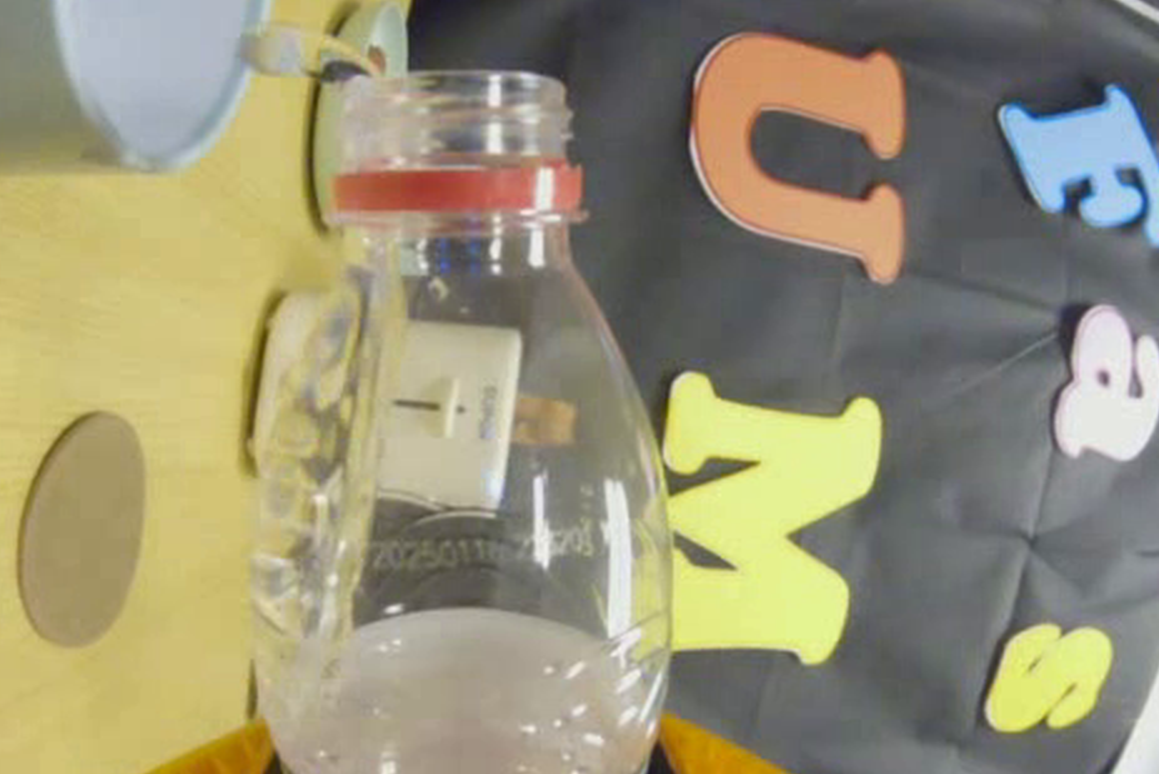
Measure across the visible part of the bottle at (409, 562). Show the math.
Actual size ≈ 5.5 cm
Opposite edges: (254, 562), (669, 562)
Apparent size = 669 - 254 = 415 px
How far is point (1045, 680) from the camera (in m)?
0.927
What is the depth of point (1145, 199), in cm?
94.7
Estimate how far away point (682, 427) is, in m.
0.857
